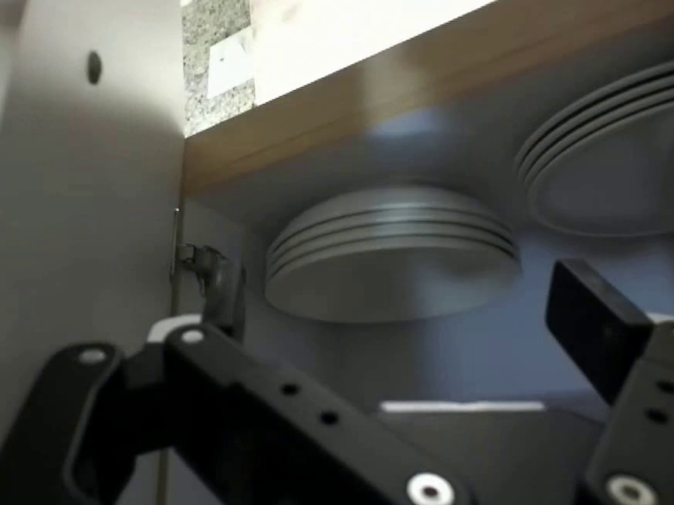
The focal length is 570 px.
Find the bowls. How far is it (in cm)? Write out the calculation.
Pixel: (391, 257)
Edges: (266, 264), (515, 244)
Span in pixels = √((515 - 266)² + (264 - 244)²) = 250 px
Actual span ≈ 21.6 cm
Distance from the camera = focal length × actual span / span in pixels = 570 × 21.6 / 250 = 49.2 cm
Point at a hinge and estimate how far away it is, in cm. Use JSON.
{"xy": [217, 281], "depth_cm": 14.4}
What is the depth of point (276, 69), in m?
0.889
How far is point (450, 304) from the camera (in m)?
0.552
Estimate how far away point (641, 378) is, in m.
0.095
